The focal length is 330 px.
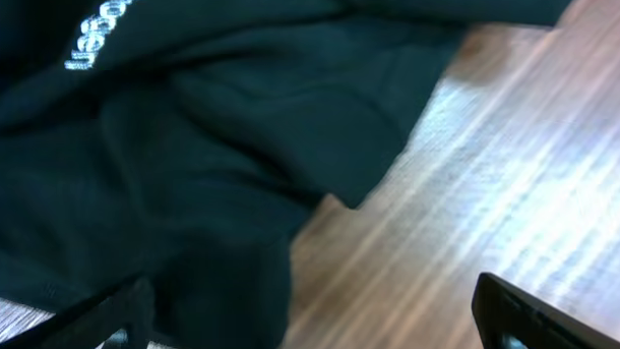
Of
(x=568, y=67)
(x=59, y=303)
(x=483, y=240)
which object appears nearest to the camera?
(x=59, y=303)

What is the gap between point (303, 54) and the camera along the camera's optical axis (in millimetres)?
130

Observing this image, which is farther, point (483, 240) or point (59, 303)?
point (483, 240)

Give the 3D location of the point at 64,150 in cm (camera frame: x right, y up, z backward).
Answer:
(-8.8, 0.9, -11.9)

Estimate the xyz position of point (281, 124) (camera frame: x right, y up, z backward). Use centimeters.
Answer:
(-1.0, 1.7, -11.5)

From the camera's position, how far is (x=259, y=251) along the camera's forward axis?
0.12 metres

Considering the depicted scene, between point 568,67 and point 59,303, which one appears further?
point 568,67

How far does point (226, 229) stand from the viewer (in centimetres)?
11.6

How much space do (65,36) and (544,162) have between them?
7.80 inches

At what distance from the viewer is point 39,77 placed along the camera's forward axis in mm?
112

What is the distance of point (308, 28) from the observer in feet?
0.44

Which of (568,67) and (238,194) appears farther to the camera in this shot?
(568,67)

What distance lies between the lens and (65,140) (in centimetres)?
12.0

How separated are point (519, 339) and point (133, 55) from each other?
14.2 cm

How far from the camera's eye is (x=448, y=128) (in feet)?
0.46

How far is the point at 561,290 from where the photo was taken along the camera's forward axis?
5.29 inches

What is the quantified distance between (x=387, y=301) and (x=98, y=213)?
0.362ft

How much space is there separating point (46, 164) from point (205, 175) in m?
0.06

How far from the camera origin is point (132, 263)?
0.11m

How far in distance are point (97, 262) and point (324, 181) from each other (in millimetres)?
83

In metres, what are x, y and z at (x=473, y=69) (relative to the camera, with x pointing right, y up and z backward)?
(0.075, 0.048, -0.148)

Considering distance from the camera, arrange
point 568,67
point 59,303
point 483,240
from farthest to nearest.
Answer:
1. point 568,67
2. point 483,240
3. point 59,303

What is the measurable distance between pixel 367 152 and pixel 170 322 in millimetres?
88
